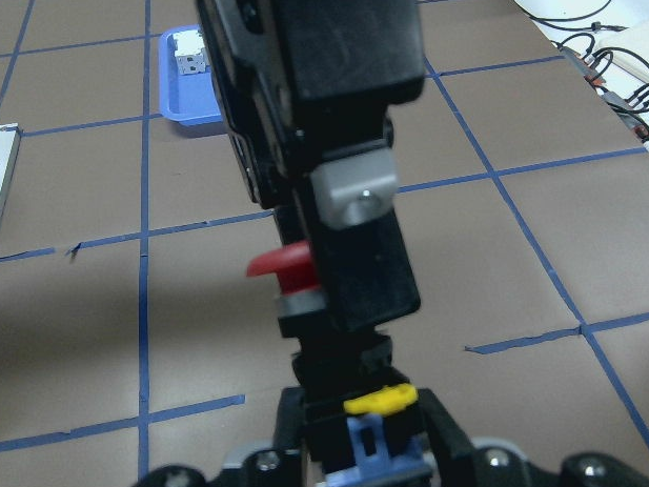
camera range to the spot at (274, 108): 11.9 centimetres.
camera range to the spot at (419, 75): 10.8 centimetres.
camera range to the spot at (112, 214): 65.0 centimetres.
